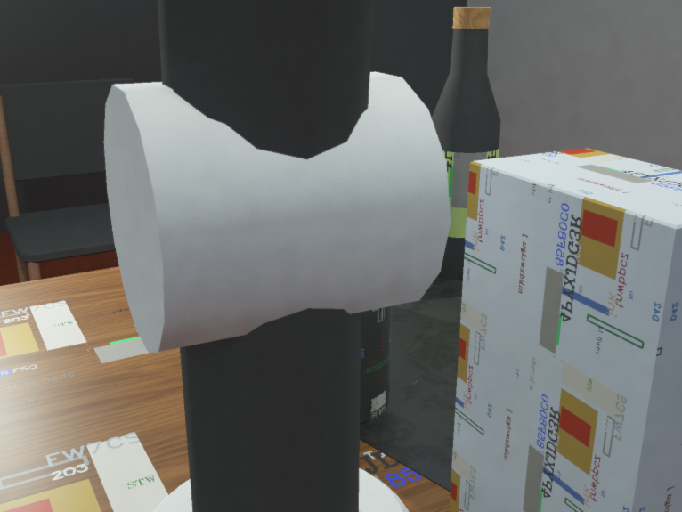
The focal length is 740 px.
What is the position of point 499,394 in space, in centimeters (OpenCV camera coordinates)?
(6.3, 5.5, 29.6)

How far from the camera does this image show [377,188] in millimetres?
230

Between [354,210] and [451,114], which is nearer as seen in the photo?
[354,210]

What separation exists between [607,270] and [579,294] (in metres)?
0.016

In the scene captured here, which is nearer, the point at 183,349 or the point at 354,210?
the point at 354,210

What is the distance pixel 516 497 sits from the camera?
29.5 centimetres

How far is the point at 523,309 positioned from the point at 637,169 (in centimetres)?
6.7

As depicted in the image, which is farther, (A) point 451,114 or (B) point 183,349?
(A) point 451,114

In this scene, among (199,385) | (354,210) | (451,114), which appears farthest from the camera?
(451,114)

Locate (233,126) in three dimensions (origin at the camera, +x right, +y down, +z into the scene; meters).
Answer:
(-0.031, -0.037, 0.216)

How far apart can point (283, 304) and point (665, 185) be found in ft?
0.444

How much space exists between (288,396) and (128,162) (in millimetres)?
92

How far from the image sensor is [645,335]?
22.4 cm

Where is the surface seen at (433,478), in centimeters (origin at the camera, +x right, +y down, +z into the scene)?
(4.9, 11.7, 39.2)

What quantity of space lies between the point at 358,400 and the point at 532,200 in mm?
96

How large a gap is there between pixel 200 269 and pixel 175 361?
1.070ft

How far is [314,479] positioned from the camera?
0.863ft

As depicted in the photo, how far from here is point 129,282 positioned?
0.855 ft

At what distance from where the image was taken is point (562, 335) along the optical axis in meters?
0.257

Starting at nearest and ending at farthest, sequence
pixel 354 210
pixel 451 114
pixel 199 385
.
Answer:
1. pixel 354 210
2. pixel 199 385
3. pixel 451 114

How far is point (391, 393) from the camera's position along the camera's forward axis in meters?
0.476

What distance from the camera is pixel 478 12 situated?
60.5 centimetres

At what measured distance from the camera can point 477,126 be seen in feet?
2.036
